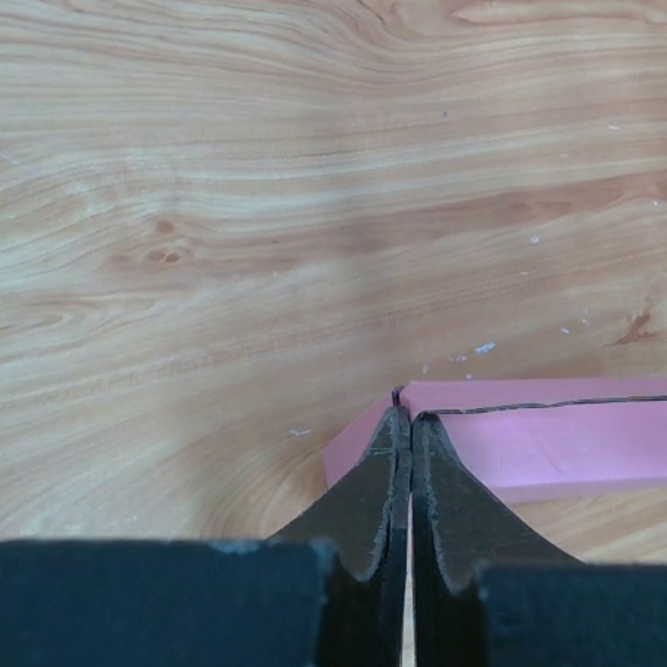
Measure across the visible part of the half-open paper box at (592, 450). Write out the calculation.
True size ~ 2.9 cm
Edge pixels: (591, 379), (593, 492)
Size in the image = sqrt((593 - 591)**2 + (492 - 379)**2) = 113 px
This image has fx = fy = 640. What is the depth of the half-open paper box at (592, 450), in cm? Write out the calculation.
Depth = focal length * true size / size in the image = 640 * 2.9 / 113 = 16.4 cm
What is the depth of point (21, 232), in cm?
20.6
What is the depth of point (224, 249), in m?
0.226
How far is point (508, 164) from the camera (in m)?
0.272
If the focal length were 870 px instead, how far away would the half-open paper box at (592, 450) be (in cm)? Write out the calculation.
Depth = focal length * true size / size in the image = 870 * 2.9 / 113 = 22.3 cm
